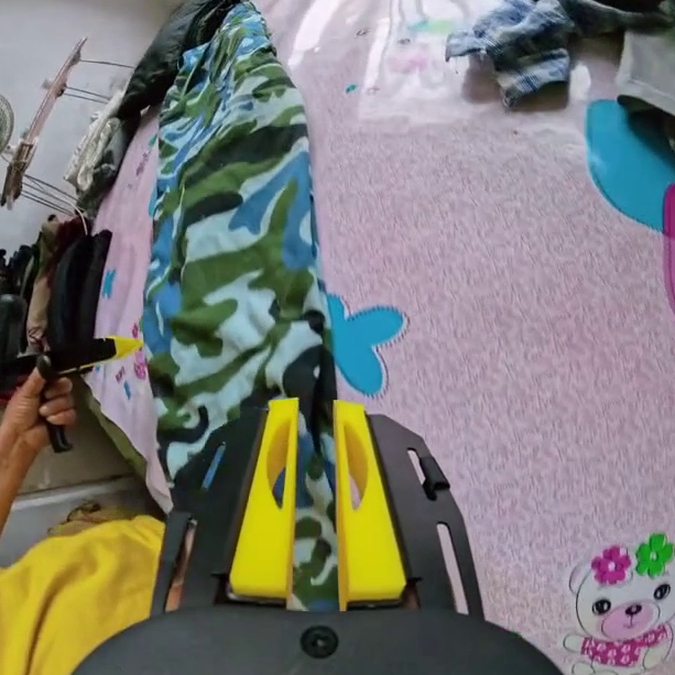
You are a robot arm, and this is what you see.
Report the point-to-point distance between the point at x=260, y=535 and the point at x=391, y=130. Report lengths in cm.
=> I get 34.5 centimeters.
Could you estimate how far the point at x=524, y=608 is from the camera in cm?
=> Looks like 15.0 centimeters.
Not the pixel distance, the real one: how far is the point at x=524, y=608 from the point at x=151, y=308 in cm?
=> Looks like 54.5 centimeters.
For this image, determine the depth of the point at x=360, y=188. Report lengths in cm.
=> About 28.8 centimeters.
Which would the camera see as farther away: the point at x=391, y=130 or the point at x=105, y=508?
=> Looks like the point at x=105, y=508.
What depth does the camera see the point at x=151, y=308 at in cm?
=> Around 39.8 centimeters.
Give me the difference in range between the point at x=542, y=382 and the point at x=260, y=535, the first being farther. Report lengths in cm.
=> Looks like 13.1 centimeters.
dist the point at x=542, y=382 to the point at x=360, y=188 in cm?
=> Looks like 23.0 centimeters.
